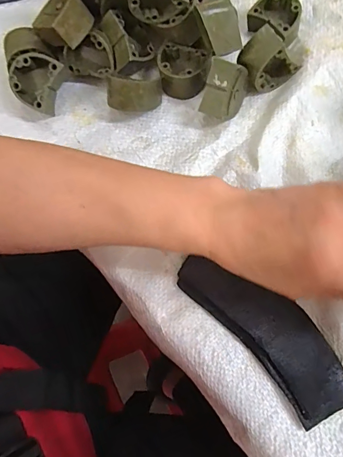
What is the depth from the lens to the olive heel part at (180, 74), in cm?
34.7
